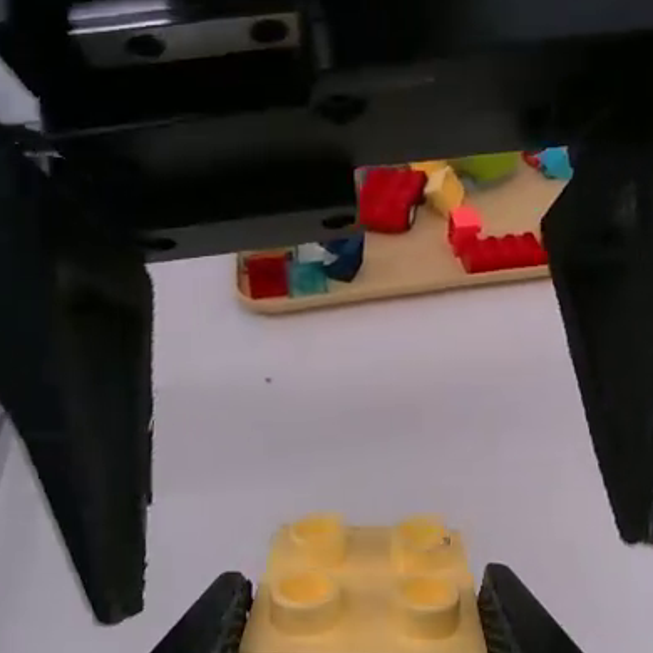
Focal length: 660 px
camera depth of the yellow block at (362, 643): 3 inches.
